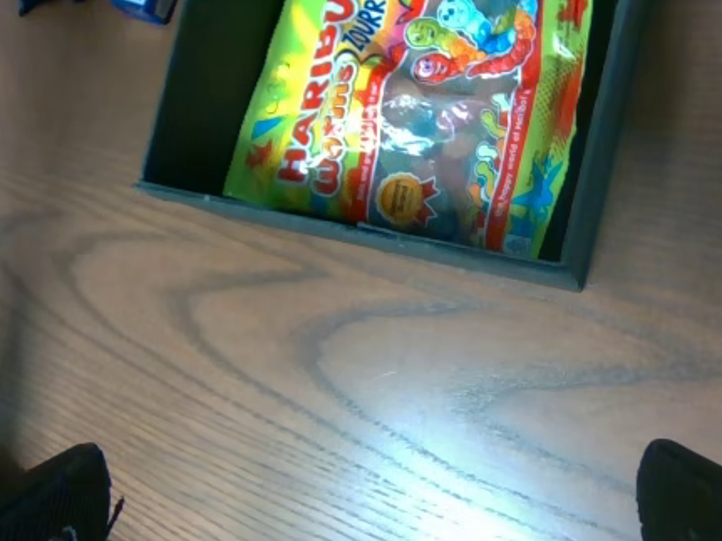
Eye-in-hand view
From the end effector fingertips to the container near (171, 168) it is 0.221 meters.
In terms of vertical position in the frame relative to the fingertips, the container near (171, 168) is further up.
